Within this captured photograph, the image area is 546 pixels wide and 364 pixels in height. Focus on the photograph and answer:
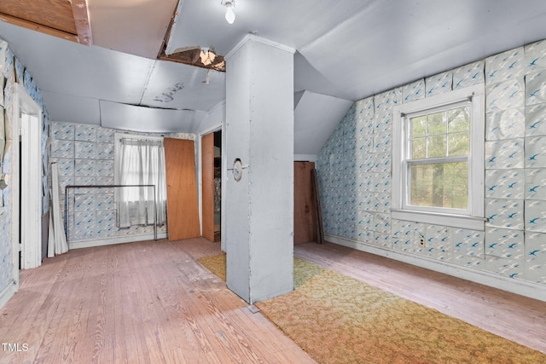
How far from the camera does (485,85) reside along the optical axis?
2.75m

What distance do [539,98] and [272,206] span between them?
2717 mm

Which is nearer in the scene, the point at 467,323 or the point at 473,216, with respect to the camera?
the point at 467,323

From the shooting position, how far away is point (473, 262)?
2816 millimetres

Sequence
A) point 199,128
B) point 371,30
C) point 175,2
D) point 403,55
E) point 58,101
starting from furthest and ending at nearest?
point 199,128 > point 58,101 > point 403,55 > point 371,30 > point 175,2

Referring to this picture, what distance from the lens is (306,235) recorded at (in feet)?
15.2

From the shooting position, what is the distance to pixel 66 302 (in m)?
2.40

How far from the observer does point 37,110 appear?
3320 millimetres

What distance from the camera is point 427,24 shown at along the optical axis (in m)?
2.21

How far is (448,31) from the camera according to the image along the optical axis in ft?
7.59

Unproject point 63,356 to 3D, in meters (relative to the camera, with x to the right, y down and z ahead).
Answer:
(-1.35, 1.13, 1.65)

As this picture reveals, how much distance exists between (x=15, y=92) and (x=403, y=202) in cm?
465

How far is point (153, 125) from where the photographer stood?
188 inches

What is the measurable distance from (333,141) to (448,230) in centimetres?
224

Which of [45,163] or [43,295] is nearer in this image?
[43,295]

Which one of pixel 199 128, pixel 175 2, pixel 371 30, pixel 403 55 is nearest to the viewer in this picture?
pixel 175 2

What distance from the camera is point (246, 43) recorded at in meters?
2.38

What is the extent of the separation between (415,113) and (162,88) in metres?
3.48

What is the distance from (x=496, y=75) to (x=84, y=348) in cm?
434

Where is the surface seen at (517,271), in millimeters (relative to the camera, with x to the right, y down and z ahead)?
(2398, 879, 2518)

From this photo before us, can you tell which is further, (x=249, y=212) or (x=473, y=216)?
(x=473, y=216)

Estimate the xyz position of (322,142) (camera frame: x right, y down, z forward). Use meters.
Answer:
(0.89, -0.71, 4.66)

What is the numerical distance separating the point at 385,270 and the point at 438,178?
1340mm
